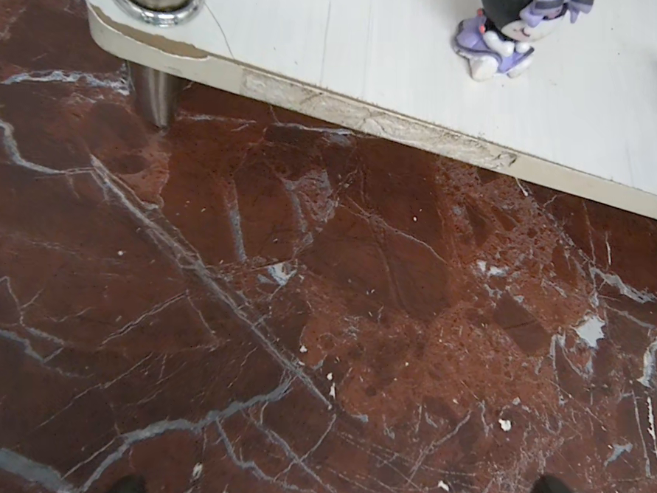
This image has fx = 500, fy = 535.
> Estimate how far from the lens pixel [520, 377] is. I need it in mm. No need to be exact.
Roughly 244 millimetres
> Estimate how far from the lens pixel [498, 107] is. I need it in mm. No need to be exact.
Roughly 208 millimetres
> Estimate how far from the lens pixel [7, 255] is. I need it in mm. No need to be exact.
Roughly 191 millimetres
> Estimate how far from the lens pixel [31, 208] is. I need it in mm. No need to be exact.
Roughly 199 millimetres
